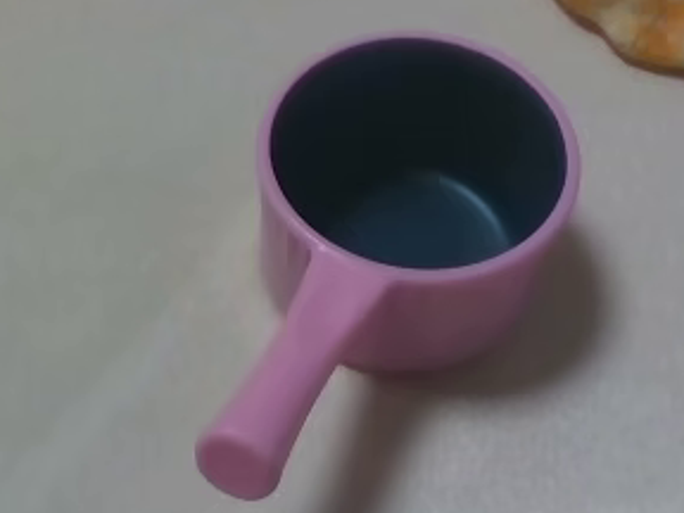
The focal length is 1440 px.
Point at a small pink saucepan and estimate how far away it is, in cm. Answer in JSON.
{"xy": [416, 160], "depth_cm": 44.5}
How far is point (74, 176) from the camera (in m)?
0.457
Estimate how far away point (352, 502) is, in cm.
39.6
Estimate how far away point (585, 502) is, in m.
0.396
